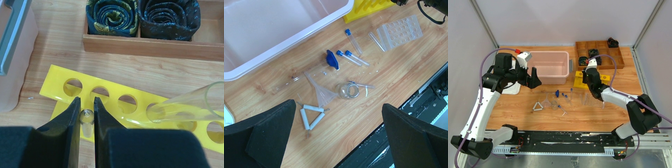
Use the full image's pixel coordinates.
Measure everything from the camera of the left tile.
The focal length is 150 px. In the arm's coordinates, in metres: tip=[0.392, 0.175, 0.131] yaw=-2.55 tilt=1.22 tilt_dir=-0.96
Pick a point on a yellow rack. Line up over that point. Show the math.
Yellow rack: pixel (106, 90)
Spot straight below the gripper: (92, 116)
Error right in the picture: about 0.019 m
Error up in the picture: about 0.018 m
Picture right, in the arm's axes = (cos(yaw), sin(yaw)) = (cos(-2.55), sin(-2.55)) = (-0.830, -0.558)
Picture up, in the arm's axes = (-sin(yaw), cos(yaw)) = (0.558, -0.830)
Move = error right * picture right + error up * picture up = 0.019 * (-0.830, -0.558) + 0.018 * (0.558, -0.830) = (-0.006, -0.026) m
Target = tip + move = (0.392, 0.175) + (-0.006, -0.026) = (0.386, 0.149) m
Length of the move = sqrt((-0.006)^2 + (-0.026)^2) = 0.027 m
Lined up before moving (within 0.02 m)? 0.027 >= 0.02, so no
